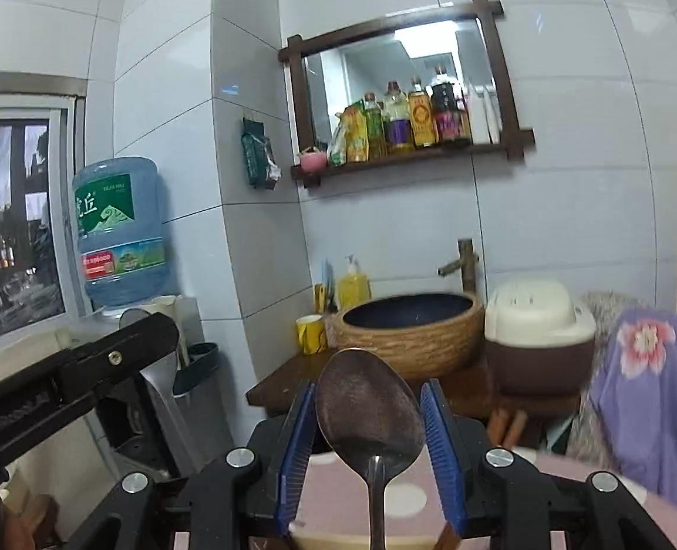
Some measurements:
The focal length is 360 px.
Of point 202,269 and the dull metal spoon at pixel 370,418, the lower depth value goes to the dull metal spoon at pixel 370,418.
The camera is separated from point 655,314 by 22.4 inches.
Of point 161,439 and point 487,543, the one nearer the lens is point 487,543.
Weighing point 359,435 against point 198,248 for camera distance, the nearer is point 359,435.
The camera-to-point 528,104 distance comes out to 35.4 inches.
